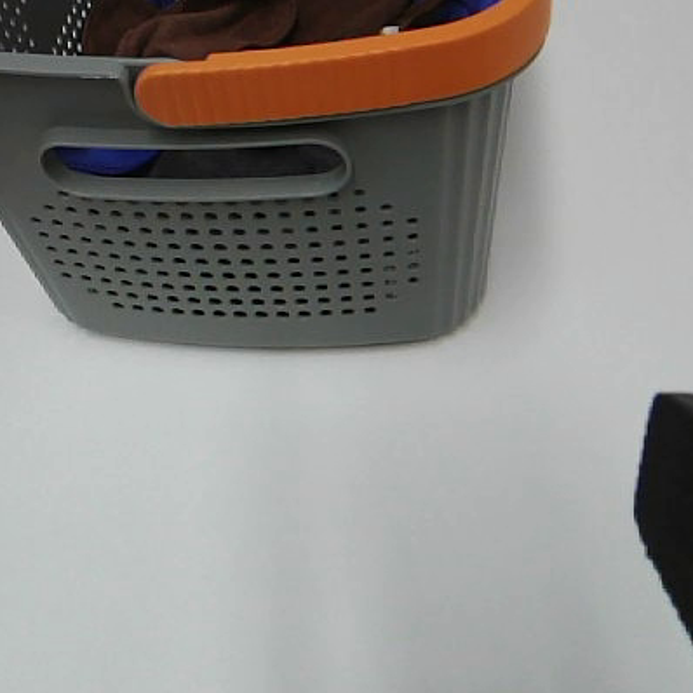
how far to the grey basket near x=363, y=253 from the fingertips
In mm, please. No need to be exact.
251 mm

